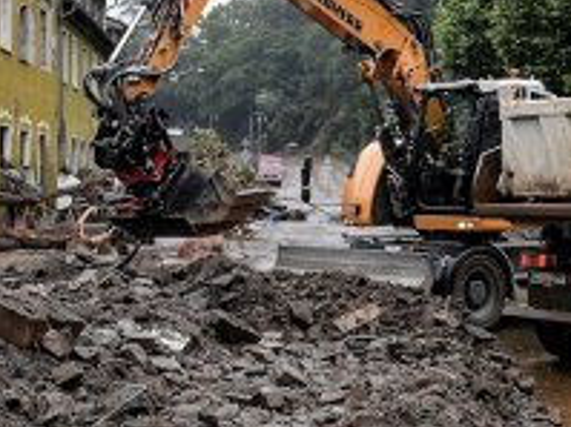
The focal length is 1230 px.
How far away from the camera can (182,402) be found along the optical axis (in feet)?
24.9

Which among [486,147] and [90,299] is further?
[486,147]

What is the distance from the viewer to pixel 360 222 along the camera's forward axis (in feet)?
53.9

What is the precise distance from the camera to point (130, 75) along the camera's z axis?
48.6 feet

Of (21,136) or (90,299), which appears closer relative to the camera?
(90,299)

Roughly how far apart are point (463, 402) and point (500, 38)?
23821mm

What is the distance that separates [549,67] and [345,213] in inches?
596

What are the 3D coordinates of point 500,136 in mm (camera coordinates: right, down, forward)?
(2362, -865, 13763)

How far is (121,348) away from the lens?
8.35 meters

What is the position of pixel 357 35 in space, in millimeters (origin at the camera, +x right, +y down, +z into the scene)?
(963, -2415, 16679)

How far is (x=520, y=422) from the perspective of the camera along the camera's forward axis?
9270 mm

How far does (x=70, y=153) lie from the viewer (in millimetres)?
38660

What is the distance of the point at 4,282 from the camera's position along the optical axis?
36.6 feet

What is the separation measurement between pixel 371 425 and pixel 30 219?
17037mm

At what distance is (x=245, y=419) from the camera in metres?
7.57

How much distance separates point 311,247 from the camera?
575 inches

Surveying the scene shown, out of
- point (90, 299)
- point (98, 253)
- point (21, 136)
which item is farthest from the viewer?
point (21, 136)

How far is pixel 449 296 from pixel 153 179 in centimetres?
384

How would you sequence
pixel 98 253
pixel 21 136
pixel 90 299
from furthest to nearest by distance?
1. pixel 21 136
2. pixel 98 253
3. pixel 90 299

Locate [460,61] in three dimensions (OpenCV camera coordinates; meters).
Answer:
(5.26, -4.61, 37.45)

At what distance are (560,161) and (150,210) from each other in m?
5.39

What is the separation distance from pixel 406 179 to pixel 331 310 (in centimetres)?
399
